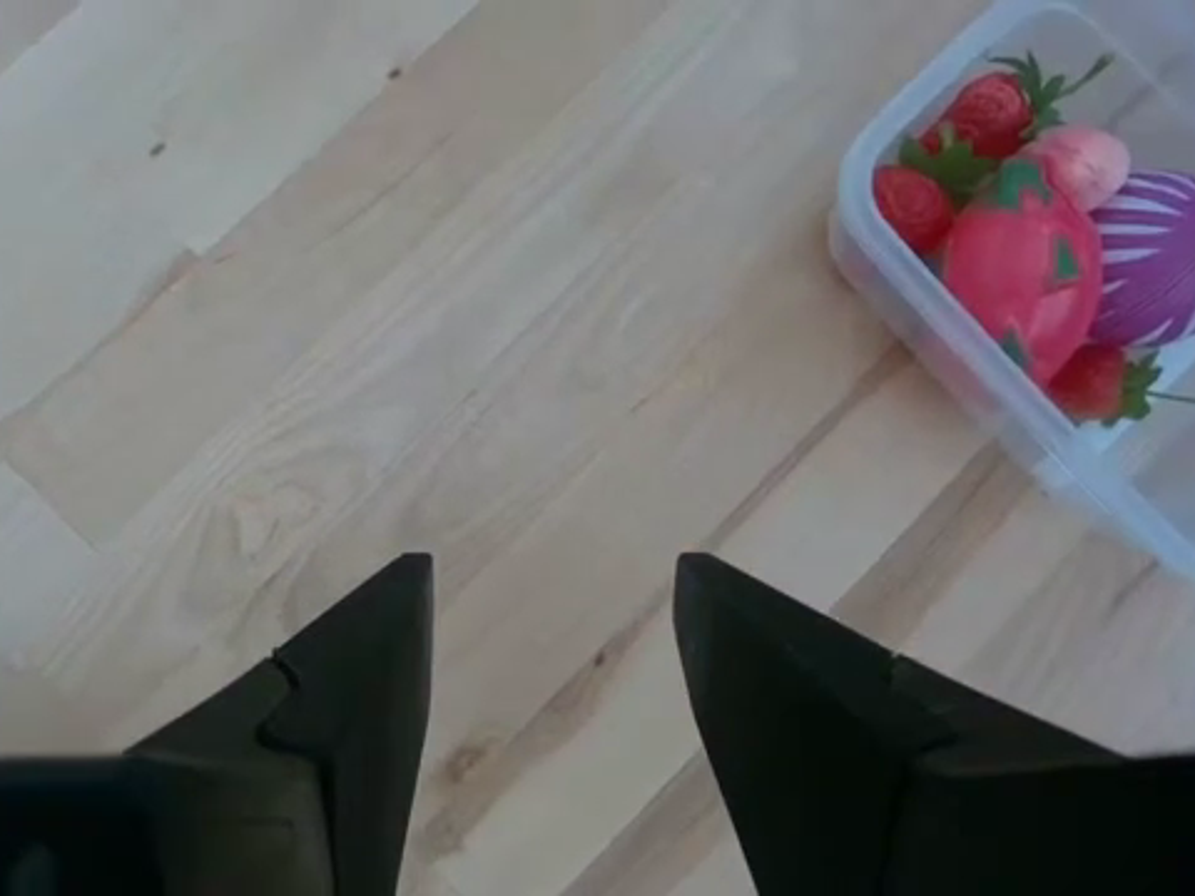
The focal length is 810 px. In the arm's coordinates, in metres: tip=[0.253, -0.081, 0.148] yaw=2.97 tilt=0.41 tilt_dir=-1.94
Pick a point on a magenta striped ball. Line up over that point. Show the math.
Magenta striped ball: at (1173, 235)
Where the gripper would land: (479, 541)
Error right in the picture: about 0.202 m
Error up in the picture: about 0.090 m
Picture right, in the arm's axes = (cos(yaw), sin(yaw)) = (cos(2.97), sin(2.97)) = (-0.985, 0.171)
Picture up, in the arm's axes = (-sin(yaw), cos(yaw)) = (-0.171, -0.985)
Move = error right * picture right + error up * picture up = 0.202 * (-0.985, 0.171) + 0.090 * (-0.171, -0.985) = (-0.214, -0.054) m
Target = tip + move = (0.253, -0.081) + (-0.214, -0.054) = (0.039, -0.135) m
Distance to move = sqrt((-0.214)^2 + (-0.054)^2) = 0.221 m
Lined up to begin with (within 0.02 m)? 0.221 >= 0.02, so no
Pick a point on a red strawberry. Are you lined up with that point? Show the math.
Red strawberry: at (909, 197)
Where the gripper would land: (479, 541)
Error right in the picture: about 0.133 m
Error up in the picture: about 0.106 m
Picture right, in the arm's axes = (cos(yaw), sin(yaw)) = (cos(2.97), sin(2.97)) = (-0.985, 0.171)
Picture up, in the arm's axes = (-sin(yaw), cos(yaw)) = (-0.171, -0.985)
Move = error right * picture right + error up * picture up = 0.133 * (-0.985, 0.171) + 0.106 * (-0.171, -0.985) = (-0.149, -0.082) m
Target = tip + move = (0.253, -0.081) + (-0.149, -0.082) = (0.104, -0.163) m
Distance to move = sqrt((-0.149)^2 + (-0.082)^2) = 0.170 m
Lined up (within 0.02 m)? 0.170 >= 0.02, so no
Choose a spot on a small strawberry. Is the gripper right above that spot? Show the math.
Small strawberry: at (1104, 384)
Where the gripper would land: (479, 541)
Error right in the picture: about 0.201 m
Error up in the picture: about 0.049 m
Picture right, in the arm's axes = (cos(yaw), sin(yaw)) = (cos(2.97), sin(2.97)) = (-0.985, 0.171)
Picture up, in the arm's axes = (-sin(yaw), cos(yaw)) = (-0.171, -0.985)
Move = error right * picture right + error up * picture up = 0.201 * (-0.985, 0.171) + 0.049 * (-0.171, -0.985) = (-0.206, -0.014) m
Target = tip + move = (0.253, -0.081) + (-0.206, -0.014) = (0.047, -0.095) m
Distance to move = sqrt((-0.206)^2 + (-0.014)^2) = 0.206 m
Lined up (within 0.02 m)? 0.206 >= 0.02, so no
